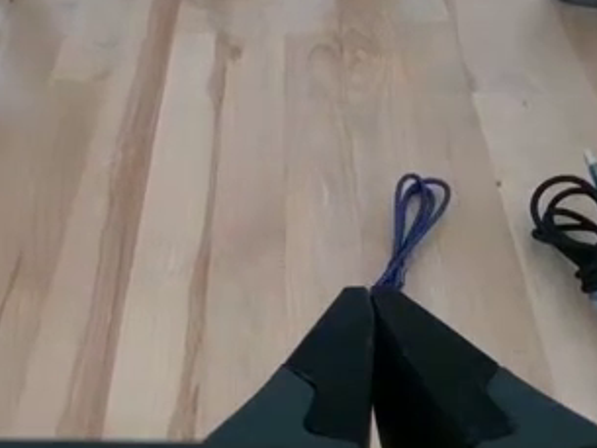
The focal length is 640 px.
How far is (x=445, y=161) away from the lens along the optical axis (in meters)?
0.420

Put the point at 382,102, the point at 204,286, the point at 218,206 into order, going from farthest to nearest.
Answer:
the point at 382,102
the point at 218,206
the point at 204,286

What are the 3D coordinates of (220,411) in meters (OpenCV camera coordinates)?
(-0.039, 0.094, 0.320)

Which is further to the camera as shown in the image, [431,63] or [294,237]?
[431,63]

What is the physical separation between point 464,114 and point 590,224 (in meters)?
0.123

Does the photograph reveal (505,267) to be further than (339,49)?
No

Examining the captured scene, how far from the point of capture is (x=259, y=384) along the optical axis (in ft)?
1.075

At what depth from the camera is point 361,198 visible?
0.402 meters

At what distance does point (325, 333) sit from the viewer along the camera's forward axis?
83 mm

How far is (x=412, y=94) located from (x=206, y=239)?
18.9 cm

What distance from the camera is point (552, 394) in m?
0.320

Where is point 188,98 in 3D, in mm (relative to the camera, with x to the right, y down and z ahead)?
(-81, -93, 465)

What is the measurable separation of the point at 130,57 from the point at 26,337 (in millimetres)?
246

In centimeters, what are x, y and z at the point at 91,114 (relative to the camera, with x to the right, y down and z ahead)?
(-15.1, -8.0, 45.9)

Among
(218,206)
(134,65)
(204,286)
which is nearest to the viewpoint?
(204,286)

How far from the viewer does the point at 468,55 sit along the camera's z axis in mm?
487

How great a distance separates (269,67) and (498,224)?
0.698ft

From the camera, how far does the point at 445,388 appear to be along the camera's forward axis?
0.069 meters

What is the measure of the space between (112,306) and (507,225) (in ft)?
0.783

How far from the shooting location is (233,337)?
345 mm

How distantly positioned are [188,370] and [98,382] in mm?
47

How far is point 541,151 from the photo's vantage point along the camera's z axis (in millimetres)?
422

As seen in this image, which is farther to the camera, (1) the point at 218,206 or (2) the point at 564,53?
(2) the point at 564,53
